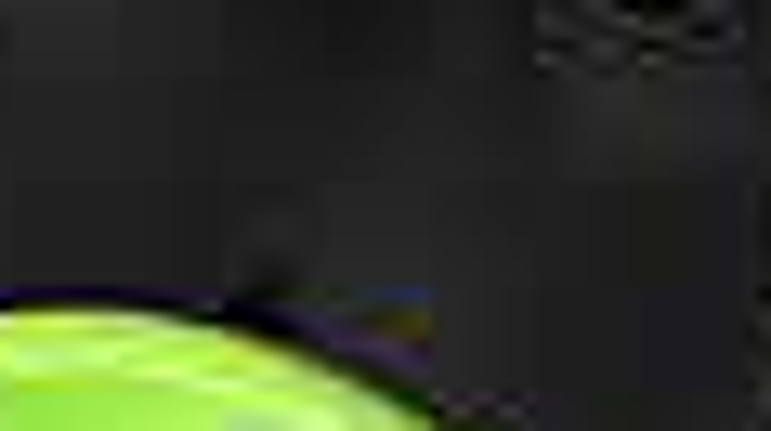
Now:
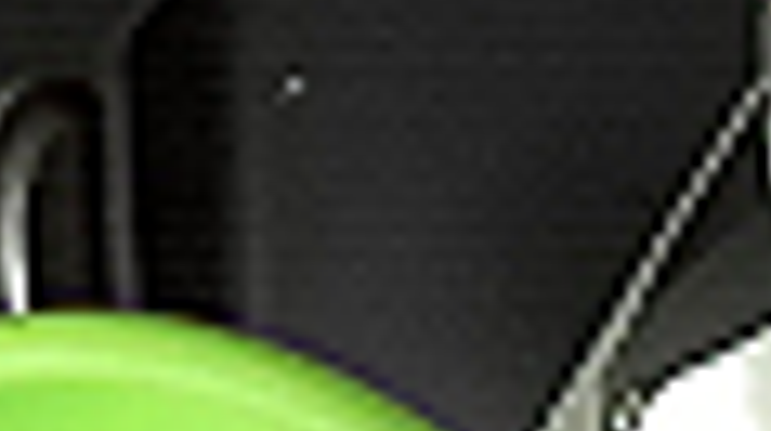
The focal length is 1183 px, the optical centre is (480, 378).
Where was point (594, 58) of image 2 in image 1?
[646, 394]
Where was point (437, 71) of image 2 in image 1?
[489, 396]
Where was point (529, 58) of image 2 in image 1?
[581, 390]
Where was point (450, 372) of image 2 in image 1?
out of view
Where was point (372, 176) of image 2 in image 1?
out of view
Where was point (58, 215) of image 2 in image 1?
out of view
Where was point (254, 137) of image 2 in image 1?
out of view
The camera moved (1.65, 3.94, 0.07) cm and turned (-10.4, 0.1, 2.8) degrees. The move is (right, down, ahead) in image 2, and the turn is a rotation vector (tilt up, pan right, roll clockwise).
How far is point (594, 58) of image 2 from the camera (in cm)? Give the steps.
In image 1: (646, 394)
Lens distortion: small
Without the rotation = (646, 394) rotated by (10.4, -0.1, -2.8) degrees = (642, 169)
Shift in y = 169 - 58 = 111 px
Pixels from centre = 169 - 378 = -209 px
Depth = (focal length · move down - pixels from centre · move ahead) / shift = (1183 · 3.94 - (-209) · 0.07) / 111 = (4661.02 - (-14.63)) / 111 = 4675.65 / 111 = 42.1 cm
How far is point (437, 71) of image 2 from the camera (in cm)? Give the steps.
In image 1: (489, 396)
Lens distortion: small
Without the rotation = (489, 396) rotated by (10.4, -0.1, -2.8) degrees = (483, 179)
Shift in y = 179 - 71 = 108 px
Pixels from centre = 179 - 378 = -199 px
Depth = (focal length · move down - pixels from centre · move ahead) / shift = (1183 · 3.94 - (-199) · 0.07) / 108 = (4661.02 - (-13.93)) / 108 = 4674.95 / 108 = 43.3 cm
